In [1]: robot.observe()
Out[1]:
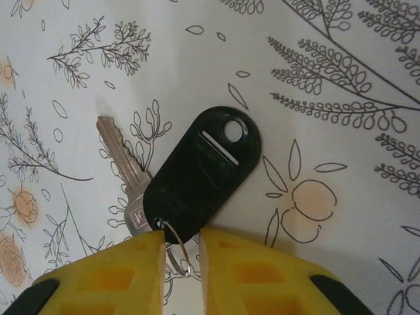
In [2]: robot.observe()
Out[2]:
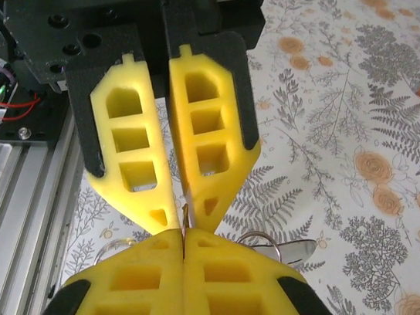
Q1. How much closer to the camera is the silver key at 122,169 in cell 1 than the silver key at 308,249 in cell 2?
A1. 16.1 cm

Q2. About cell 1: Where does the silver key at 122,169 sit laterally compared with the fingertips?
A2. Left by 2.1 cm

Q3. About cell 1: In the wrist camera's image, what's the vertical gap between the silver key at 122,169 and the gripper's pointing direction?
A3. Up by 1.3 cm

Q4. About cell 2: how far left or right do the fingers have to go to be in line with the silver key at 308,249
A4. Right by 11.6 cm

